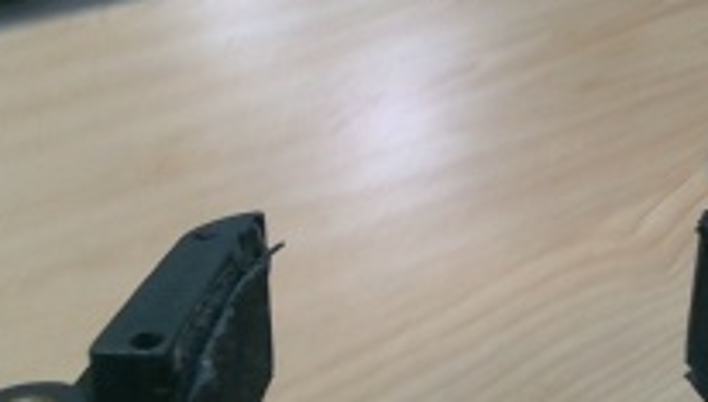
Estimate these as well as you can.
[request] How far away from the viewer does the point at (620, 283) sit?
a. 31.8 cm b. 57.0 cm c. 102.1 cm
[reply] a.
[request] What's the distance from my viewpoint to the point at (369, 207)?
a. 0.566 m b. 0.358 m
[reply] b.
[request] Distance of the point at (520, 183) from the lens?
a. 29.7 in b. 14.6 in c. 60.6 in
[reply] b.
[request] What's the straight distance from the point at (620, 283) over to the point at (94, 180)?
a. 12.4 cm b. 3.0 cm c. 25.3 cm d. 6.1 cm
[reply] c.
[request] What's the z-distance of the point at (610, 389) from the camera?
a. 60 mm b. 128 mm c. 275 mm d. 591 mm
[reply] c.
